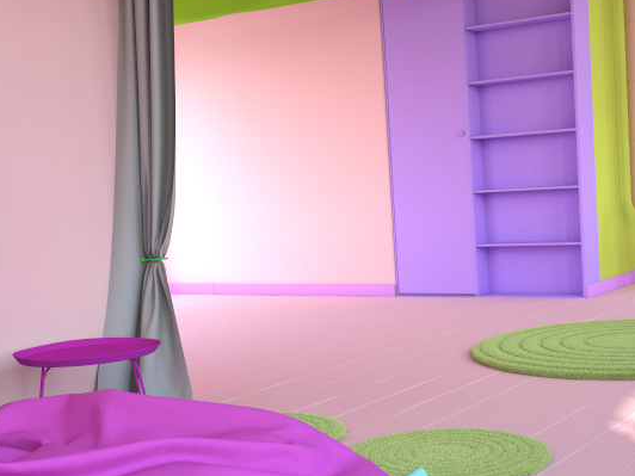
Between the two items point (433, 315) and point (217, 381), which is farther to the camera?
point (433, 315)

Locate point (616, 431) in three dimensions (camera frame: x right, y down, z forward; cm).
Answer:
(121, 78, 424)

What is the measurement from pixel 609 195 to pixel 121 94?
530cm

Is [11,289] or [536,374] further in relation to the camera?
[536,374]

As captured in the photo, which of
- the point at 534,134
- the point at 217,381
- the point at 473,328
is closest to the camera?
the point at 217,381

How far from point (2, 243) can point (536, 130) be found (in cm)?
559

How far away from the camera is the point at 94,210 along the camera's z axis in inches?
199

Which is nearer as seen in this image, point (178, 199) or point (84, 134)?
point (84, 134)

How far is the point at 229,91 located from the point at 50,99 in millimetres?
5944

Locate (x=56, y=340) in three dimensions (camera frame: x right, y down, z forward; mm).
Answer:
(-1183, 467, 4844)

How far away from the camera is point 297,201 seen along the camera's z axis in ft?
33.9

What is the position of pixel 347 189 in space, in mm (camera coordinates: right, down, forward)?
(289, -460, 9985)

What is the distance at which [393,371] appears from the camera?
591 cm

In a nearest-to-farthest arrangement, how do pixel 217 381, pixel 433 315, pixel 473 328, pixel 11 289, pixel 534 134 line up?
pixel 11 289, pixel 217 381, pixel 473 328, pixel 433 315, pixel 534 134

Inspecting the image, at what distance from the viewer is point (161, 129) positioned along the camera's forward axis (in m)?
5.12

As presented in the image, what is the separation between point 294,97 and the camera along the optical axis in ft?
33.7

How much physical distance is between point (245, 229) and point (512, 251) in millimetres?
2858

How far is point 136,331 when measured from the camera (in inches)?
205

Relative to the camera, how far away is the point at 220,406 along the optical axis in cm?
303

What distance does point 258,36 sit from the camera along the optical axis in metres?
10.5

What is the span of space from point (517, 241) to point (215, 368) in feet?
12.4

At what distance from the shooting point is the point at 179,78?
437 inches

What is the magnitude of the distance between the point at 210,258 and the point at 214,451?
8.38 metres
